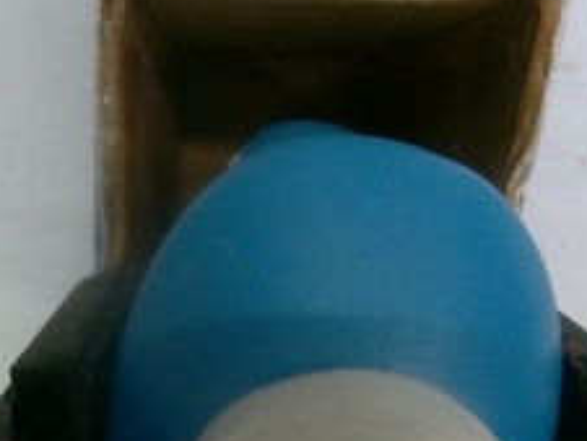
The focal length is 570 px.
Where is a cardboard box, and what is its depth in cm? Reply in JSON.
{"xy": [448, 76], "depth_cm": 18.2}
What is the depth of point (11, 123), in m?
0.29
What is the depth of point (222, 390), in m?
0.07
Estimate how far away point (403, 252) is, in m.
0.07
